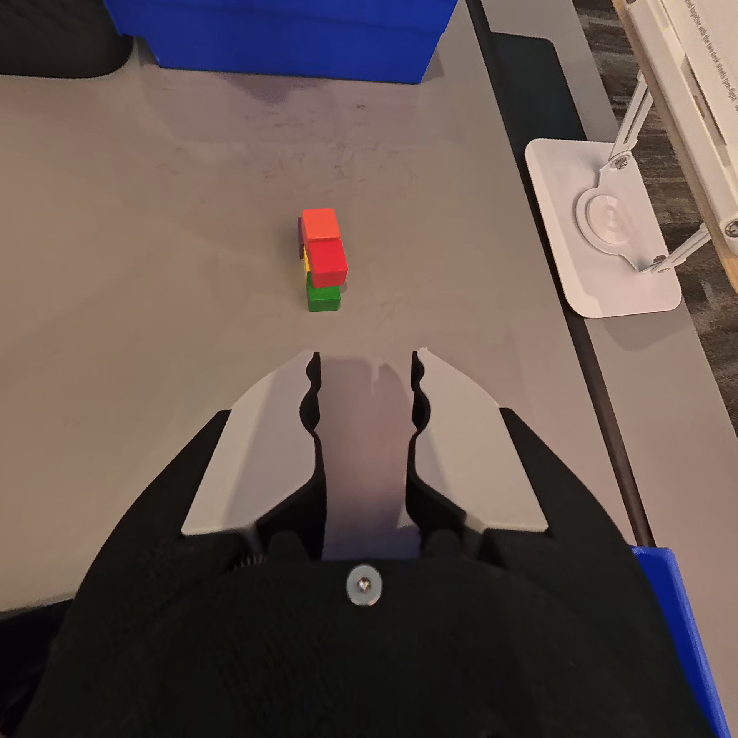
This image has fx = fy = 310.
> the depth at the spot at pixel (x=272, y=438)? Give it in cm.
approx. 8.4 cm
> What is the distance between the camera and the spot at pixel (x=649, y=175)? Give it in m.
approx. 1.531 m
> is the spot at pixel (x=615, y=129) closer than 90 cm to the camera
yes
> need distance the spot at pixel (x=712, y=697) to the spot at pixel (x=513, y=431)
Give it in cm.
approx. 23.1 cm
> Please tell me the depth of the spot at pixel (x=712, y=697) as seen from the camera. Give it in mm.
approx. 167 mm
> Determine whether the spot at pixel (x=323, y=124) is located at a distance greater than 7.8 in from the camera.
yes
